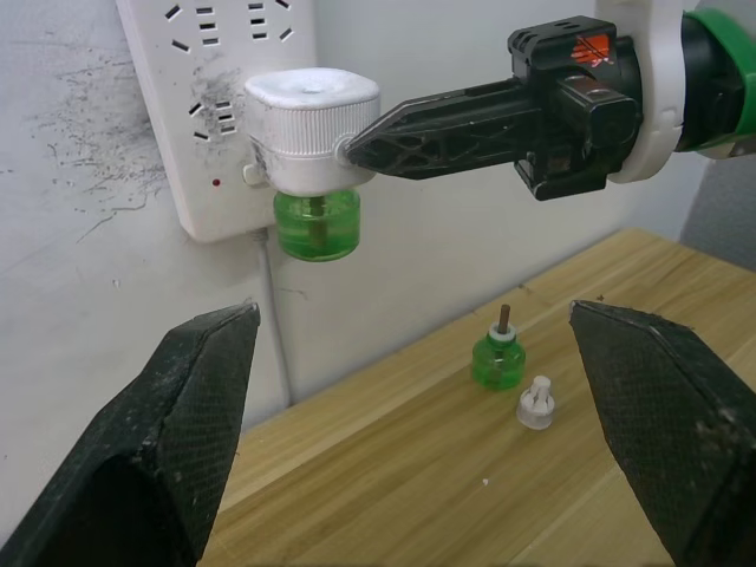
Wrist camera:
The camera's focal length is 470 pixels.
How wide must the gripper open to fit around the little white cap (m)? Just the number.
Answer:
0.027
how long the little white cap is (m)? Just the number.
Answer:
0.040
Depth reading at the mosquito repellent heater (m)? Just the number.
Answer:
0.184
Calculate the distance from the little white cap to the mosquito repellent heater. In m, please. Just the number.
Answer:
0.285
